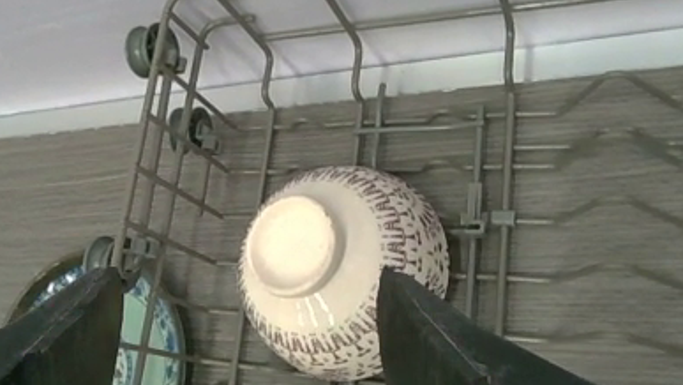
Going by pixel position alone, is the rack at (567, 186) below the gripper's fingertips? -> No.
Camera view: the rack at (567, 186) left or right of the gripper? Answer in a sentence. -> Measured against the claw, the rack at (567, 186) lies right.
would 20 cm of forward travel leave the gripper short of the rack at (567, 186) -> no
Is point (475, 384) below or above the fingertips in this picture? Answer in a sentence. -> Point (475, 384) appears below the fingertips in the picture.
